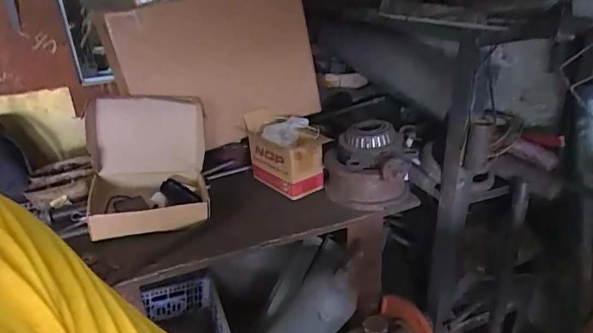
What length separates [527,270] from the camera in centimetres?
119.4

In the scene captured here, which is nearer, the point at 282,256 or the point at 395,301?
the point at 395,301

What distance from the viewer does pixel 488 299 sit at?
1279 mm

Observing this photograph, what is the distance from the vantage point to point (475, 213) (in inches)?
46.08

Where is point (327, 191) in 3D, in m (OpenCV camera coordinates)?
(0.083, 0.066, 1.169)

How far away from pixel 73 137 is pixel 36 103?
0.172 meters

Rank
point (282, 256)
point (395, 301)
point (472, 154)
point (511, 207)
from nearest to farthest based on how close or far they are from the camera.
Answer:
point (472, 154), point (511, 207), point (395, 301), point (282, 256)

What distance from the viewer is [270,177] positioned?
1.211 m

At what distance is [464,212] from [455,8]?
0.516 meters

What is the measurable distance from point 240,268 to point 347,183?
695 mm

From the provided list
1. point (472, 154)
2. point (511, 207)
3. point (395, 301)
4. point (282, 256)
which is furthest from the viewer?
point (282, 256)

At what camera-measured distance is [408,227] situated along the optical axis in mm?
1486

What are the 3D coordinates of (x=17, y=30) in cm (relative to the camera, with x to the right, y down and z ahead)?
(-94.5, -45.9, 147.9)

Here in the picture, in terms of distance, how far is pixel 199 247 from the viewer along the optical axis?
992mm

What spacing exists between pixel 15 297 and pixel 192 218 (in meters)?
0.844

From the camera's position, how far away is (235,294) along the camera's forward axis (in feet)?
5.360

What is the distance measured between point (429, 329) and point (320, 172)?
20.16 inches

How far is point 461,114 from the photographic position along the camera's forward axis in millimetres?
1133

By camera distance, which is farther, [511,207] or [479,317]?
[479,317]

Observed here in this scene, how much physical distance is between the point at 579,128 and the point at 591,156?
0.254 ft

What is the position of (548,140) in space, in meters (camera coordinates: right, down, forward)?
(0.684, -0.072, 1.186)

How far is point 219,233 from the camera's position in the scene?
1.039 meters

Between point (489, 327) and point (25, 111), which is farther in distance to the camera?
point (25, 111)
